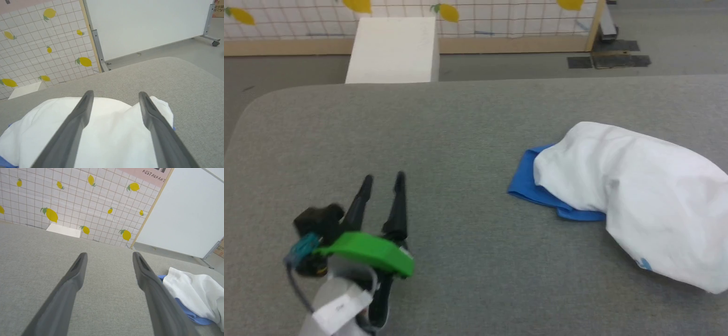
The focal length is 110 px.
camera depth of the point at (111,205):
31.8 inches
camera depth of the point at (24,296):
7.0 inches
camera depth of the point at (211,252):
59.6 inches
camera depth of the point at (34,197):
27.5 inches
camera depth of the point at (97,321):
7.3 inches
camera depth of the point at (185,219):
46.9 inches
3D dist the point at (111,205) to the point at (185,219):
33.2 inches
